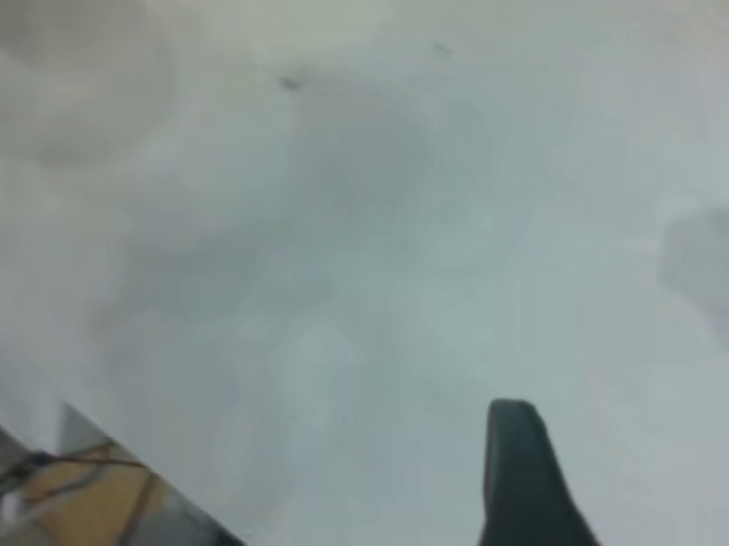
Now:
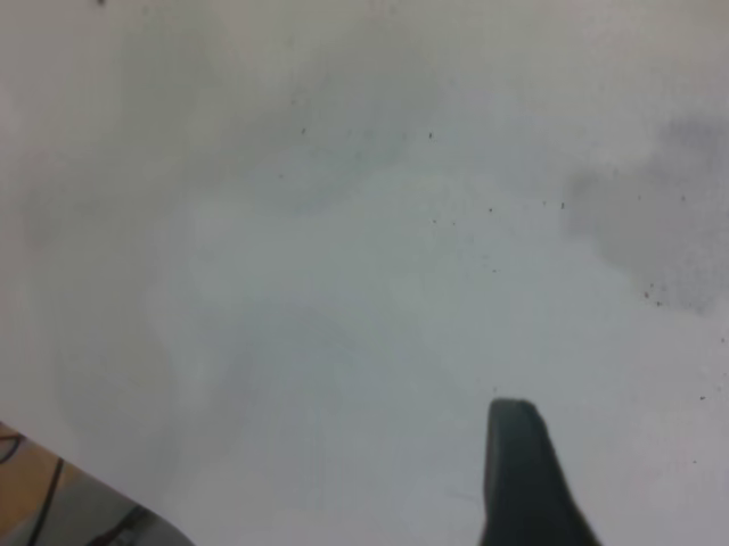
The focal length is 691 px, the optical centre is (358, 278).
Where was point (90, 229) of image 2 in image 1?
[235, 278]
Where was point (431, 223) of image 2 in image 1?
[566, 304]
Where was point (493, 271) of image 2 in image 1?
[627, 356]
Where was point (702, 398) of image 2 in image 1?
out of view
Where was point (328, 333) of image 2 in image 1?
[450, 399]
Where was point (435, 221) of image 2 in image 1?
[571, 302]
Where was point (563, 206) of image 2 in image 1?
[706, 300]
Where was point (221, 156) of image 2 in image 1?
[367, 223]
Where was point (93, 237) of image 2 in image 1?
[237, 286]
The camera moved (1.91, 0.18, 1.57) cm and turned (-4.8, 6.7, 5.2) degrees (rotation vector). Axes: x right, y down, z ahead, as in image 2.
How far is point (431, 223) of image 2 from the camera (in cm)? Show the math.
Same point in image 1: (566, 304)
Lens distortion: small
Corrected for the turn = (566, 304) rotated by (4.8, -6.7, -5.2) degrees = (480, 231)
Shift in x = 480 - 431 = 49 px
Pixels from centre = 480 - 358 = 122 px
Depth = (focal length * move right - pixels from centre * move ahead) / shift = (691 * 1.91 - 122 * 1.57) / 49 = (1319.81 - 191.54) / 49 = 1128.27 / 49 = 23.0 cm
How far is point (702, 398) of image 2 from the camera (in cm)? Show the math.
Same point in image 1: out of view, so can't triangulate
Estimated depth: about 22.2 cm
